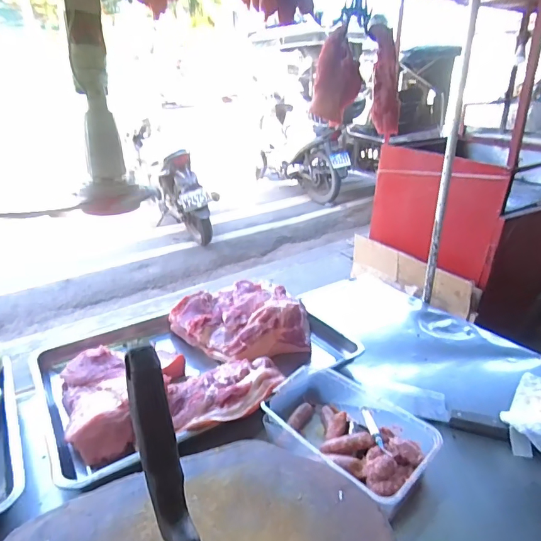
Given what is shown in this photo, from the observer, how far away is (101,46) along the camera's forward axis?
0.52 m

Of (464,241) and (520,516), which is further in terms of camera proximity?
(464,241)

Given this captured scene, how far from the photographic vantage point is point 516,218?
5.976 ft

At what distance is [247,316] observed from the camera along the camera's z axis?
2.999ft

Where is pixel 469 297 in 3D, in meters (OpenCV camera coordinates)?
(0.759, 0.104, 1.610)

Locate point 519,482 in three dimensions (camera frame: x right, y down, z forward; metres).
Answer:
(0.377, 0.320, 0.638)

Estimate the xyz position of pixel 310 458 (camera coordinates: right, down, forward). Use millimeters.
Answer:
(53, 250, 563)

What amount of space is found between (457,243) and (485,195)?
0.26m

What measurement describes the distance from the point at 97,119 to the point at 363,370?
68.7cm

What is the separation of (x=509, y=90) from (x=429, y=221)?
67.7 centimetres

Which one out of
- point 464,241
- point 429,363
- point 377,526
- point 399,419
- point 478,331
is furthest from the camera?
point 464,241

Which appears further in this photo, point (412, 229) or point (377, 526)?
point (412, 229)

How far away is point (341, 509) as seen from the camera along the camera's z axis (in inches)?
19.46

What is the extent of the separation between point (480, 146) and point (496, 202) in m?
0.52

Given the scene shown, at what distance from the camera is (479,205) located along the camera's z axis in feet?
5.55

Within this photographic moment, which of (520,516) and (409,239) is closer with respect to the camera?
(520,516)

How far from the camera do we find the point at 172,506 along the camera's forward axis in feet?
0.89

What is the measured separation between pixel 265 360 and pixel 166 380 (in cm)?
19.0

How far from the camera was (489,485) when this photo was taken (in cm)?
62.6

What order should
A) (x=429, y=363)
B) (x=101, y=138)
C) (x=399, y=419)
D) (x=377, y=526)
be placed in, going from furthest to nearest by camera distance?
1. (x=429, y=363)
2. (x=399, y=419)
3. (x=101, y=138)
4. (x=377, y=526)

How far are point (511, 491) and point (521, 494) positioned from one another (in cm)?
1.6

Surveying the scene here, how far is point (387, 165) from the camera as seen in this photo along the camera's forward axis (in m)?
1.88

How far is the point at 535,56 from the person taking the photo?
1.24 metres
